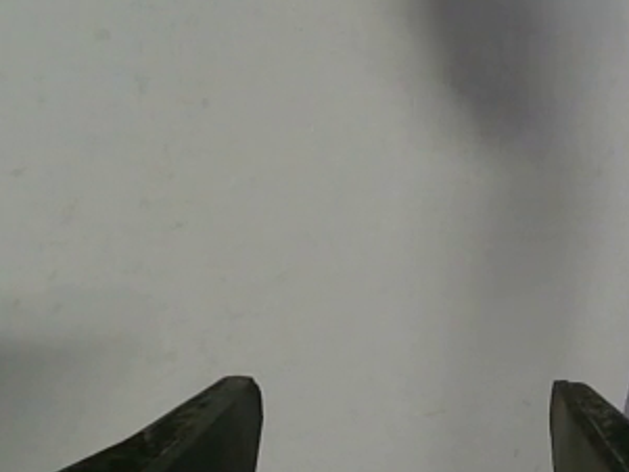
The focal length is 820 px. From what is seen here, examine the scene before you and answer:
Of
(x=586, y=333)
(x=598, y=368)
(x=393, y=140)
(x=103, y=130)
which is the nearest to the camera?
(x=103, y=130)

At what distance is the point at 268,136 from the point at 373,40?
65mm

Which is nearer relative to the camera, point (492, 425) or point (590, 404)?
point (590, 404)

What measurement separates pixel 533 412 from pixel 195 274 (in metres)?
0.337

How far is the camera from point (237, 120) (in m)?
0.279

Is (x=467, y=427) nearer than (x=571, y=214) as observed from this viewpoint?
Yes

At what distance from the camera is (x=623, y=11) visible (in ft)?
1.654

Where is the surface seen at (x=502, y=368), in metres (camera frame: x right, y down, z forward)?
(0.114, 0.080, 0.482)

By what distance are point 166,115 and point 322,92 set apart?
0.071m

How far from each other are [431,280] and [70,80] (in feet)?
0.697

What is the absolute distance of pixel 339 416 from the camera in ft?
1.179

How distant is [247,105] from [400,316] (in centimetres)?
14.2

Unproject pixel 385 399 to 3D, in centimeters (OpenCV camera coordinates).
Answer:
(3.4, 7.8, 38.7)

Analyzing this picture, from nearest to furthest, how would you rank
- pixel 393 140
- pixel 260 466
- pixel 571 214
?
1. pixel 260 466
2. pixel 393 140
3. pixel 571 214

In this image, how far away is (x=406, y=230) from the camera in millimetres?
368

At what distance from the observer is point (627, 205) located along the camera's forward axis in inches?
23.28

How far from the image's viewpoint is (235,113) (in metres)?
0.277

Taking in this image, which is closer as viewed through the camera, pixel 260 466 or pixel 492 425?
pixel 260 466

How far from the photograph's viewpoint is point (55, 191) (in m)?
0.234

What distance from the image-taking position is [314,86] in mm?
303

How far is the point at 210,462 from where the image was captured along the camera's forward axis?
0.120 metres

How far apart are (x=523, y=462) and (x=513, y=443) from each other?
0.117 ft

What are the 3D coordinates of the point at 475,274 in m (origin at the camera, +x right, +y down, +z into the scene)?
(0.086, 0.021, 0.428)
